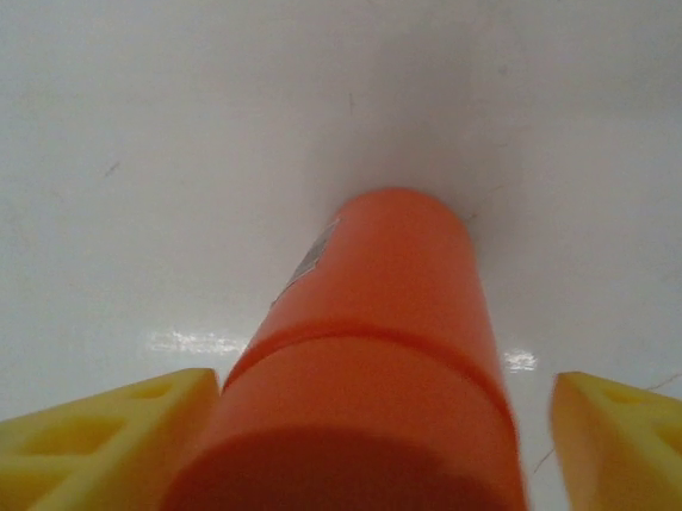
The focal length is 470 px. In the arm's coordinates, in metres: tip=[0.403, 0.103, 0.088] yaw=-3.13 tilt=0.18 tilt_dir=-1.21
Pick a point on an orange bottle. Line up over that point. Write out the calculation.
Orange bottle: pixel (364, 400)
Going straight down, the gripper lands at: (398, 262)
Gap right in the image ≈ -0.001 m
Gap up in the image ≈ 0.023 m (measured in the arm's xy plane; from this camera angle, the point appears below the landing spot)
Image right, in the arm's axes = (cos(yaw), sin(yaw)) = (cos(-3.13), sin(-3.13)) = (-1.000, -0.012)
Image up, in the arm's axes = (-sin(yaw), cos(yaw)) = (0.012, -1.000)
Move = gap right × image right + gap up × image up = -0.001 × (-1.000, -0.012) + 0.023 × (0.012, -1.000) = (0.001, -0.023) m
New position = tip + move = (0.403, 0.103) + (0.001, -0.023) = (0.404, 0.080) m
Length of the move = √(0.001² + (-0.023)²) = 0.023 m
Lined up before the move (within 0.02 m)? 0.023 ≥ 0.02, so no
